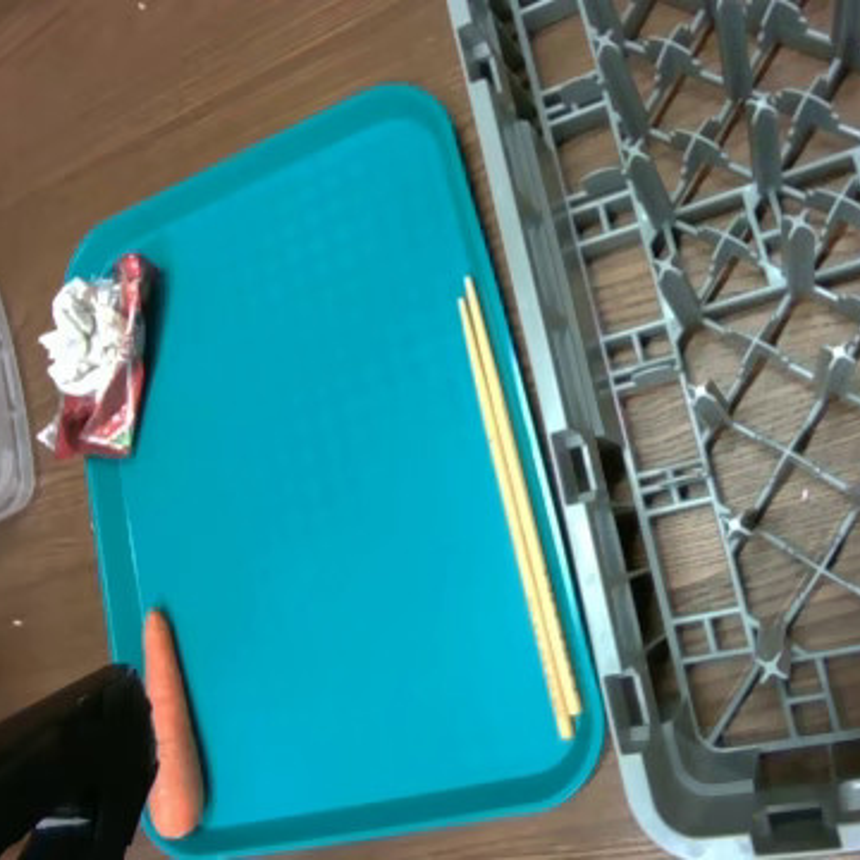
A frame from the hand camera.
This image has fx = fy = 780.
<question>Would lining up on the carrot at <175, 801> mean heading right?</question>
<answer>no</answer>
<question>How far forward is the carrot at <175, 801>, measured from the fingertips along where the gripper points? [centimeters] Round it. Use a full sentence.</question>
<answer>Looking down the gripper's axis, the fingertips are behind the carrot at <175, 801> by 24 centimeters.</answer>
